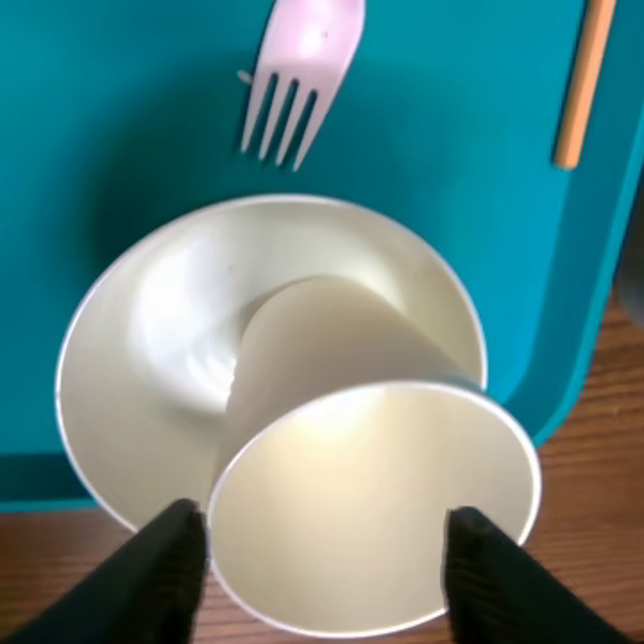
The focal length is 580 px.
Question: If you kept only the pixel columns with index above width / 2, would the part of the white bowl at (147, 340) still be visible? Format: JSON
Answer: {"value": "no"}

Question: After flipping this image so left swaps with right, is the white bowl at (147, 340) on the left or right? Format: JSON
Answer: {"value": "right"}

